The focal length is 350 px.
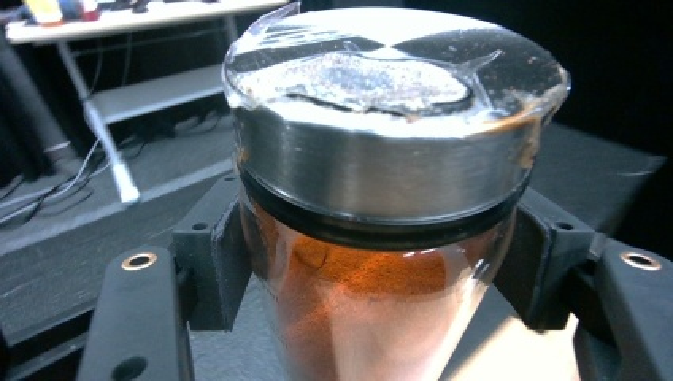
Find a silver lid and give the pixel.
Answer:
(397, 102)

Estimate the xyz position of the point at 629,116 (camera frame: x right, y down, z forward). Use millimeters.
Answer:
(481, -122, 562)

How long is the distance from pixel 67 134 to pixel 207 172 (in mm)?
748

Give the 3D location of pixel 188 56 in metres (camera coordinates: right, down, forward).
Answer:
(-0.807, -0.730, 1.861)

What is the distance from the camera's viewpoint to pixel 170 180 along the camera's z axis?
1735 mm

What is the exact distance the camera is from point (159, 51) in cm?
177.2

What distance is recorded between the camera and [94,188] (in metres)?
1.701

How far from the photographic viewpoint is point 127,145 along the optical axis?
2.045 meters

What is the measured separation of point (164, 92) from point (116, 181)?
0.516 metres

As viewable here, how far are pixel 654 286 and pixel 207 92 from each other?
2.073 metres

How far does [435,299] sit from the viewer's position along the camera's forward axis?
0.074 metres

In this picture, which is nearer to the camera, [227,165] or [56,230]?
[56,230]

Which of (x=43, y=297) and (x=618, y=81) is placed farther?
(x=43, y=297)

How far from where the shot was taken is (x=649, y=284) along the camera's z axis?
6.1 centimetres

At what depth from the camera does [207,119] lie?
229.2 cm

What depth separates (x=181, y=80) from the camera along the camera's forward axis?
188.2 centimetres

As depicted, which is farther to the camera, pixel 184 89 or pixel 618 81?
pixel 184 89
